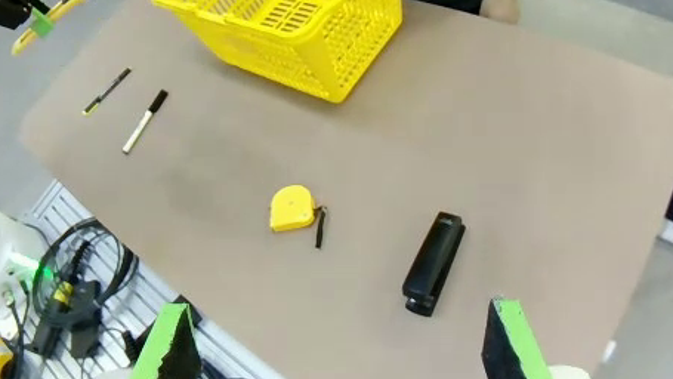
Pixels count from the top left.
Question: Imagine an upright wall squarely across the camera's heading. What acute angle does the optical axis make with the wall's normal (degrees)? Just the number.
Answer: 56

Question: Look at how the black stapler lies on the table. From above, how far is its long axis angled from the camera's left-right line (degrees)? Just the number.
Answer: 66

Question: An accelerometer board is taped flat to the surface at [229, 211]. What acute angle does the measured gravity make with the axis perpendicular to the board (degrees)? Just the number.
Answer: 0

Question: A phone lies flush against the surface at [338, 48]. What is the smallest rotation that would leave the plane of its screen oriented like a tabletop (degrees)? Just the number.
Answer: 81

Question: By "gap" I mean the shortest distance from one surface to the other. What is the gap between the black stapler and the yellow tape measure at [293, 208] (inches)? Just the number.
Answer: 6

